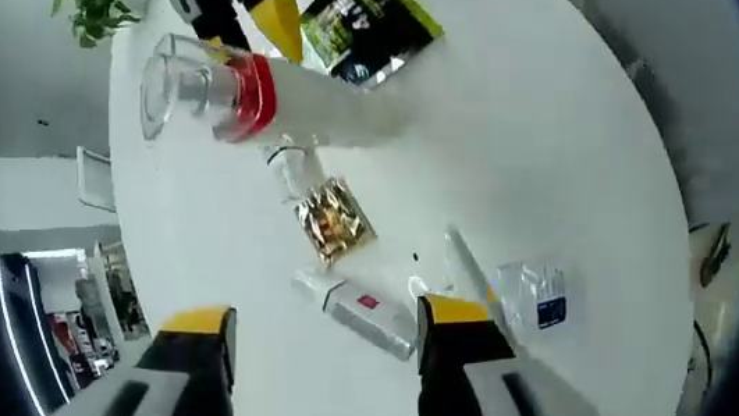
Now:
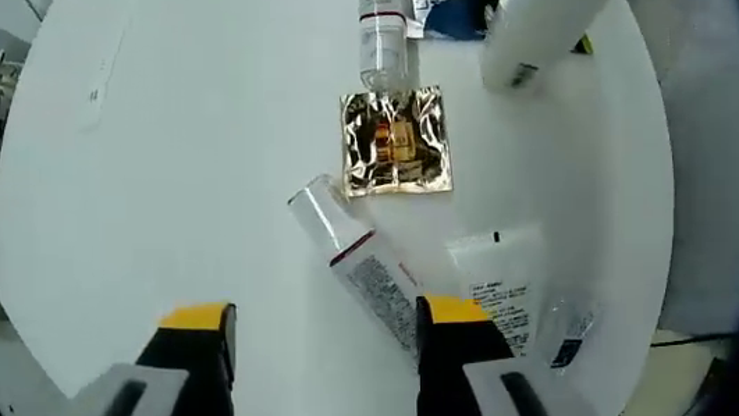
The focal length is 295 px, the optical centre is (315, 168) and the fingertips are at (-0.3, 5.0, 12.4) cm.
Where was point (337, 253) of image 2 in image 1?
[323, 303]
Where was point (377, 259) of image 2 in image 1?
[339, 302]
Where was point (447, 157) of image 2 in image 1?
[362, 216]
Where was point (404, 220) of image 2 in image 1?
[359, 267]
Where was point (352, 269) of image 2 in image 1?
[333, 312]
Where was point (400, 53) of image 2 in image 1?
[303, 166]
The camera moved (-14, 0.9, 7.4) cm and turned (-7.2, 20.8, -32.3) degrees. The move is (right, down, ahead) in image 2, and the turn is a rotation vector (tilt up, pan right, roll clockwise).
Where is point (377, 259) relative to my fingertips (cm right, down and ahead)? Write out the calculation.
In image 1: (339, 302)
Lens distortion: small
With the camera's turn undone = (339, 302) rotated by (7.2, -20.8, 32.3) degrees = (167, 231)
Shift in x = 167 - 377 = -210 px
Pixels from centre = 167 - 315 = -148 px
Depth = (focal length * move right - pixels from centre * move ahead) / shift = (295 * (-14) - (-148) * 7.4) / (-210) = (-4130 - (-1095.2)) / (-210) = -3034.8 / (-210) = 14.5 cm
Right of the camera ≈ 3.2 cm
Down from the camera ≈ 4.7 cm
Offset = (right, down, depth) - fingertips = (3.2, 4.7, 14.5) - (-0.3, 5.0, 12.4) = (3.5, -0.3, 2.1) cm
Between the fingers? no
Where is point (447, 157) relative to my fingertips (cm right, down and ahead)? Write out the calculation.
In image 1: (362, 216)
Lens distortion: small
With the camera's turn undone = (362, 216) rotated by (7.2, -20.8, 32.3) degrees = (236, 168)
Shift in x = 236 - 447 = -211 px
Pixels from centre = 236 - 315 = -79 px
Depth = (focal length * move right - pixels from centre * move ahead) / shift = (295 * (-14) - (-79) * 7.4) / (-211) = (-4130 - (-584.6)) / (-211) = -3545.4 / (-211) = 16.8 cm
Right of the camera ≈ 8.1 cm
Down from the camera ≈ -0.6 cm
Offset = (right, down, depth) - fingertips = (8.1, -0.6, 16.8) - (-0.3, 5.0, 12.4) = (8.4, -5.6, 4.4) cm
Between the fingers? no
